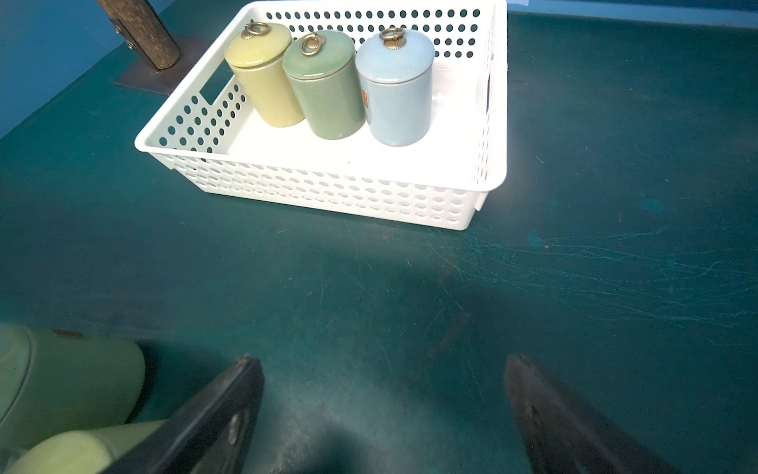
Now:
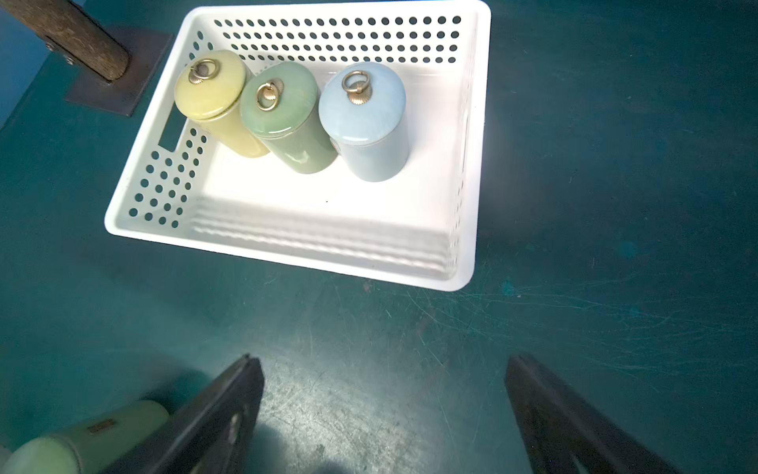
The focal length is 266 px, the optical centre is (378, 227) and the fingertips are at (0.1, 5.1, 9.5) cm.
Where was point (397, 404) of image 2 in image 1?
[414, 356]
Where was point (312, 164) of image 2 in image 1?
[338, 125]
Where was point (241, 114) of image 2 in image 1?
[283, 65]
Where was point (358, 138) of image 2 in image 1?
[390, 78]
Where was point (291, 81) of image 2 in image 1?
[333, 37]
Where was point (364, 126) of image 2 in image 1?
[398, 65]
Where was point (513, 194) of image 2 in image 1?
[532, 159]
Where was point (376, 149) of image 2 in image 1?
[405, 93]
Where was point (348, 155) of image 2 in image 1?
[377, 103]
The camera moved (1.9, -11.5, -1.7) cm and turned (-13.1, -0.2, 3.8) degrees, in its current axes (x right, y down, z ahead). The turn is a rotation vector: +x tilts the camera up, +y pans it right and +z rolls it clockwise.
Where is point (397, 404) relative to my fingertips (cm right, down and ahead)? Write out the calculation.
Match in image 1: (414, 356)
Lens distortion: small
Corrected for the turn = (414, 356) rotated by (13.1, 0.2, -3.8) degrees = (418, 285)
Shift in y = 285 − 404 = -119 px
Pixels from centre = 285 − 227 = 58 px
Depth = (focal length × move down − pixels from centre × move ahead) / shift = (266 × (-11.5) − 58 × (-1.7)) / (-119) = (-3059 − (-98.6)) / (-119) = -2960.4 / (-119) = 24.9 cm
Right of the camera ≈ 1.8 cm
Down from the camera ≈ 15.5 cm
From the fingertips = (right, down, depth) − fingertips = (1.8, 15.5, 24.9) − (0.1, 5.1, 9.5) = (1.7, 10.4, 15.4) cm
Between the fingers? no
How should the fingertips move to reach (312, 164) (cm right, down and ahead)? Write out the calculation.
Match in image 1: (338, 125)
Lens distortion: small
Corrected for the turn = (338, 125) rotated by (13.1, 0.2, -3.8) degrees = (324, 51)
Shift in y = 51 − 164 = -113 px
Pixels from centre = 51 − 227 = -176 px
Depth = (focal length × move down − pixels from centre × move ahead) / shift = (266 × (-11.5) − (-176) × (-1.7)) / (-113) = (-3059 − 299.2) / (-113) = -3358.2 / (-113) = 29.7 cm
Right of the camera ≈ -7.4 cm
Down from the camera ≈ -6.6 cm
From the fingertips = (right, down, depth) − fingertips = (-7.4, -6.6, 29.7) − (0.1, 5.1, 9.5) = (-7.5, -11.7, 20.2) cm
Between the fingers? no
